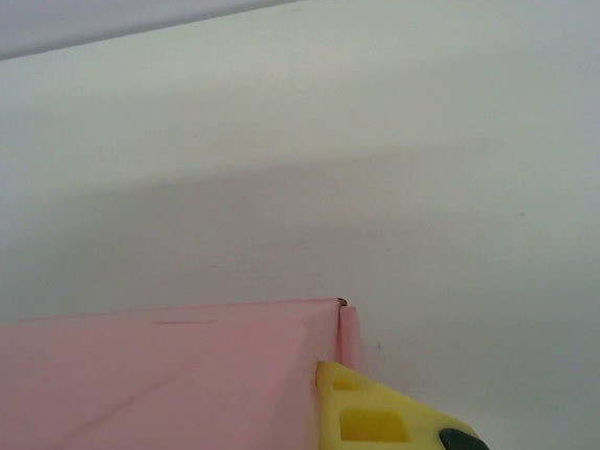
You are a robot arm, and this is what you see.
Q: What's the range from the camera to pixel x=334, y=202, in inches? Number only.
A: 8.7
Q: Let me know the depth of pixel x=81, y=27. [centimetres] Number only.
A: 34.1
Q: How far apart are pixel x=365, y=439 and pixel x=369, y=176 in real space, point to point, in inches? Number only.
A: 6.6
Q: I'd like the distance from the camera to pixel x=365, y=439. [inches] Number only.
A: 2.9
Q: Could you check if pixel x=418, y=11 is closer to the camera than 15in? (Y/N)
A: Y
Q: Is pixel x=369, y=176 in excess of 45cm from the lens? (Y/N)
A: N
